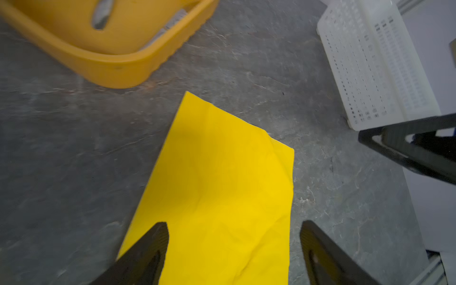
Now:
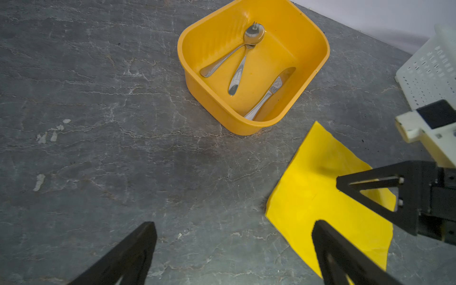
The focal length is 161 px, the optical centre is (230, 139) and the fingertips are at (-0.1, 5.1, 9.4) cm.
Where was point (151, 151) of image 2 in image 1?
out of view
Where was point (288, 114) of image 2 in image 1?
[195, 62]
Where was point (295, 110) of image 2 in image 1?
[204, 58]
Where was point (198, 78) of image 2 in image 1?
out of view
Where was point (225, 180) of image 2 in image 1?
[91, 154]
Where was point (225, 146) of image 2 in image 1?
[90, 106]
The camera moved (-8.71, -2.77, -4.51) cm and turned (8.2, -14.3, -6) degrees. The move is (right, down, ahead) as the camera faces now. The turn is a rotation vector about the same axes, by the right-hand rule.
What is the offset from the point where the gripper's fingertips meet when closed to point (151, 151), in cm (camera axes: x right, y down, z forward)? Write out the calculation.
Match in image 1: out of view, so can't triangulate
Depth by eye: about 21.3 cm
Right of the camera: about -10.5 cm
Down from the camera: about 1.4 cm
From the fingertips = (right, down, depth) - fingertips = (-10.5, 1.4, 21.3) - (-0.1, 5.1, 9.4) = (-10.4, -3.7, 11.9) cm
Would the fingertips close on that exact spot? no
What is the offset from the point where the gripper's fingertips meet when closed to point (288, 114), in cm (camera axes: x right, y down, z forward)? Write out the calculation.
Match in image 1: (195, 62)
Lens distortion: small
Without the rotation = (195, 62) rotated by (-8.2, 14.3, 6) degrees = (243, 89)
Shift in x = 243 - 288 = -45 px
Pixels from centre = 243 - 230 = 13 px
Depth = (focal length * move right - pixels from centre * move ahead) / shift = (161 * (-8.71) - 13 * (-4.51)) / (-45) = (-1402.31 - (-58.63)) / (-45) = -1343.68 / (-45) = 29.9 cm
Right of the camera: about 10.8 cm
Down from the camera: about -4.4 cm
From the fingertips = (right, down, depth) - fingertips = (10.8, -4.4, 29.9) - (-0.1, 5.1, 9.4) = (10.9, -9.5, 20.5) cm
Would the fingertips close on that exact spot? no
